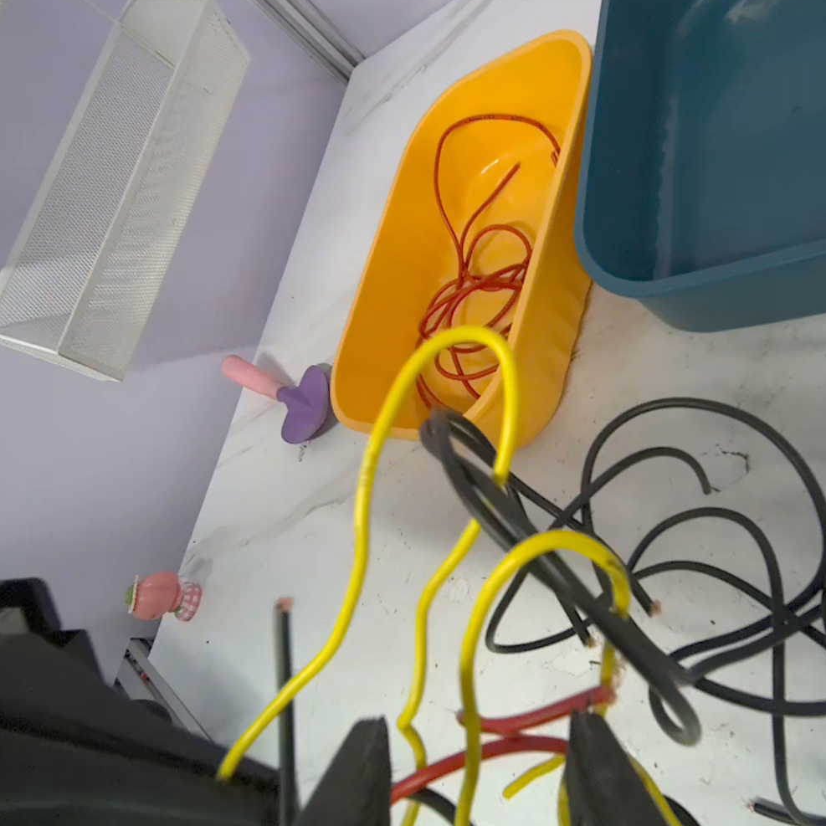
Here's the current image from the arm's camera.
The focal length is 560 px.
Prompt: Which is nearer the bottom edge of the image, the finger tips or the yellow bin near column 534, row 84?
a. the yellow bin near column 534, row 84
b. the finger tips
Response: b.

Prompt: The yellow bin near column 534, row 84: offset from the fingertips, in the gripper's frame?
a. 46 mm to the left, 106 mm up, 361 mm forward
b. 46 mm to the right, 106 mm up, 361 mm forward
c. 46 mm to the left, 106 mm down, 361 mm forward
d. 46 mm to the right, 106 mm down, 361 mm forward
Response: b.

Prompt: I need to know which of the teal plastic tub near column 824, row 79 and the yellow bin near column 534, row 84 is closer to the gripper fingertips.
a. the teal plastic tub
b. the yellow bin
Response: a.

